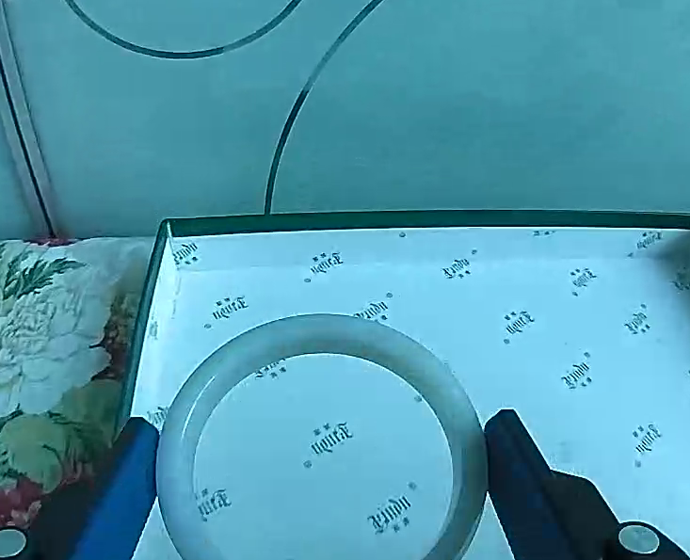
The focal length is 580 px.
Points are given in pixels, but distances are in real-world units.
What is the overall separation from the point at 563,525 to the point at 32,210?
392 millimetres

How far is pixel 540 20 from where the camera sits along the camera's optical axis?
294mm

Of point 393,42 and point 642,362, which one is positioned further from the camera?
point 393,42

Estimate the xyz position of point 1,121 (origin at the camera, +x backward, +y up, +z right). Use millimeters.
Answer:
(-314, 102, -220)

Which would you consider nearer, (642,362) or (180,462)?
(180,462)

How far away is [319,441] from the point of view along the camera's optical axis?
242 millimetres

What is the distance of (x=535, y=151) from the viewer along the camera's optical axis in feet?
1.17

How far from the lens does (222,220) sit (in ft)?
0.96

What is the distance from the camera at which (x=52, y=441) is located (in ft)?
0.76

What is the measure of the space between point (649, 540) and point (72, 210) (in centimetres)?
38.7

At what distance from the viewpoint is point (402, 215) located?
0.31 metres

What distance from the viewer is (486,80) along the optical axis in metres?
0.32

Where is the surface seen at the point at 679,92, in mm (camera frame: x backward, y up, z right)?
(-325, 125, 225)

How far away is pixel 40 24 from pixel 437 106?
241 mm

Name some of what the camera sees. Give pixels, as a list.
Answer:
- bangle (323, 471)

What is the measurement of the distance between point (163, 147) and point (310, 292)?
0.441 ft

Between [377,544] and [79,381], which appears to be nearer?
[377,544]

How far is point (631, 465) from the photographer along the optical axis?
0.767 feet
